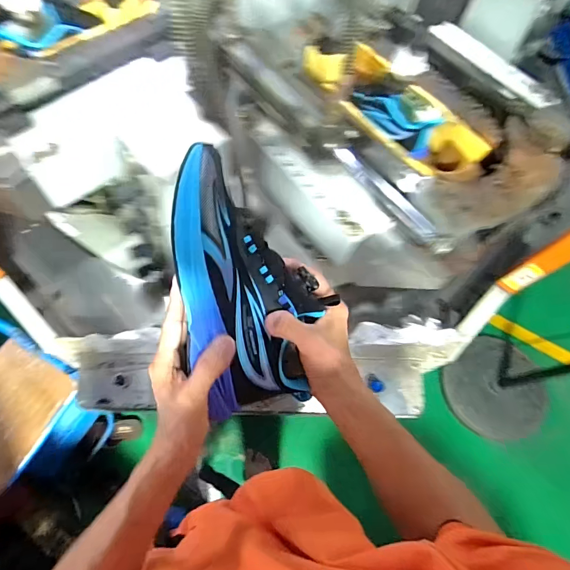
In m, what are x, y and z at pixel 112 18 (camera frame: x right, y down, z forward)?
(-0.347, -0.527, 0.741)

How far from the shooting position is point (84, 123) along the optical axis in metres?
0.687

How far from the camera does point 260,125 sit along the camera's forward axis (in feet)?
2.454

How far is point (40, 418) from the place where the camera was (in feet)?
3.162

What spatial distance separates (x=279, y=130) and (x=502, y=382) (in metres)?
1.448

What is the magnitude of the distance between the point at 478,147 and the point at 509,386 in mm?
1207

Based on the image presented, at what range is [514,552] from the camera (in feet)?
1.044

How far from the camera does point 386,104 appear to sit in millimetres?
783

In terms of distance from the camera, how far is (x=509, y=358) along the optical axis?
5.490 ft

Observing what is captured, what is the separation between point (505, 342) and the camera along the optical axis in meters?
1.668

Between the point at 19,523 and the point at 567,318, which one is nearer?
the point at 19,523

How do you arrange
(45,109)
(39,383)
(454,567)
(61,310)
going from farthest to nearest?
(39,383), (61,310), (45,109), (454,567)

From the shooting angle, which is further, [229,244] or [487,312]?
[487,312]

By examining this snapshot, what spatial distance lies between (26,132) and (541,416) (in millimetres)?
1899

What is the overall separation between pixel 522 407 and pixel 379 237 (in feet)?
4.352

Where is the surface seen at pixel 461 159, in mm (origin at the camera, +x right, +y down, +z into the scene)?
(336, -241, 809)

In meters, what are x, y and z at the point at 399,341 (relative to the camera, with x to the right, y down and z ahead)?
(0.224, 0.118, 0.801)

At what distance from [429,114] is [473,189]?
0.176 meters

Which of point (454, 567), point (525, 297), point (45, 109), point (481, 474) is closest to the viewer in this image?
point (454, 567)

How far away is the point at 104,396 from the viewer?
0.698 meters

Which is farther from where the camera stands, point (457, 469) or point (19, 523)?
point (457, 469)

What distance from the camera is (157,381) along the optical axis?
13.06 inches

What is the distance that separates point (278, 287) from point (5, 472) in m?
1.040
